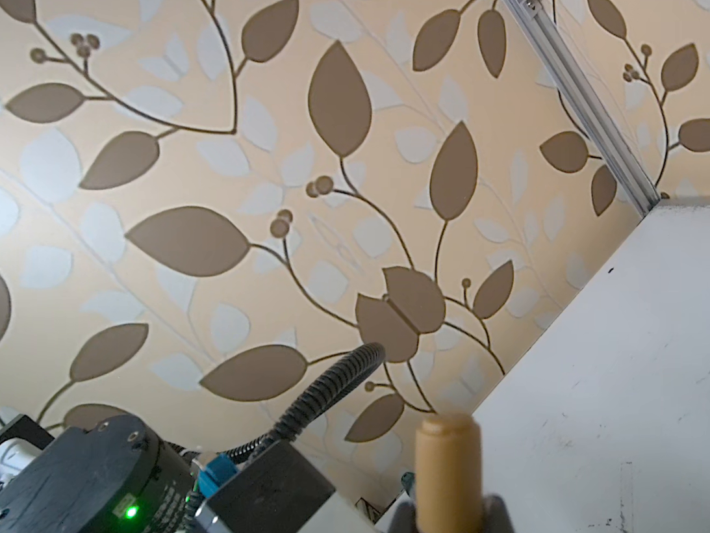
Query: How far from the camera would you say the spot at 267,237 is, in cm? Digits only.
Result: 70.7
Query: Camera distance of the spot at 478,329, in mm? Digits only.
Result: 753
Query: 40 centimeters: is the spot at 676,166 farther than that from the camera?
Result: yes
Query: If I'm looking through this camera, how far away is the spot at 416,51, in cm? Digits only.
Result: 69.9
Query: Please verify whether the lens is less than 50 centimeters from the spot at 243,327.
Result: no
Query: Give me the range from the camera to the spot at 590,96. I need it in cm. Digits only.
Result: 69.7
